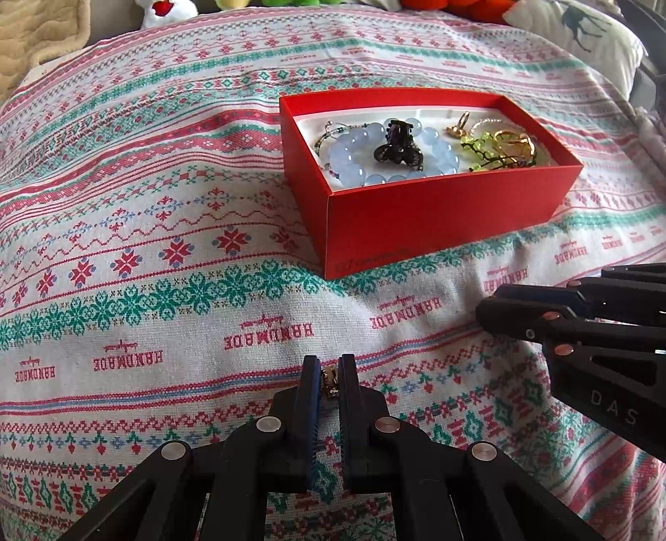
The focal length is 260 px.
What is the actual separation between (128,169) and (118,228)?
2.34 inches

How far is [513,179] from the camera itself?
0.133 meters

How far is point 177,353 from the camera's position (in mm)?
120

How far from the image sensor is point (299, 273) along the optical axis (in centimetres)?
14.2

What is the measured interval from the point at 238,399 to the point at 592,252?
258mm

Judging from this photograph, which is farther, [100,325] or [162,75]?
[162,75]

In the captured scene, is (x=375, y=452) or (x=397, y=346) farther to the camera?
(x=397, y=346)

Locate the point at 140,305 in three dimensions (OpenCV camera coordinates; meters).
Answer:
(-0.091, 0.013, 0.123)

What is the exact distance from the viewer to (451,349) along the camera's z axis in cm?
13.8

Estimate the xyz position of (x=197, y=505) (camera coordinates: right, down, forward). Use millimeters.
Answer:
(-35, 59, 58)

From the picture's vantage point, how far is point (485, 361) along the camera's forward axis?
13.4 centimetres

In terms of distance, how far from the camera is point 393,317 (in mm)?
146

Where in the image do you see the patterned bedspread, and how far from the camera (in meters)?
[166,208], 0.147 meters

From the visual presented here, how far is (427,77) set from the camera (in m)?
0.284

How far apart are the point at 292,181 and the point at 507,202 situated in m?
0.122

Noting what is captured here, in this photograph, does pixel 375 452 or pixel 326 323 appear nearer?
pixel 375 452

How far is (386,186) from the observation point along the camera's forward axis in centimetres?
11.2

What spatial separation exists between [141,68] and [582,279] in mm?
468

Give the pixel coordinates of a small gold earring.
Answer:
(330, 381)
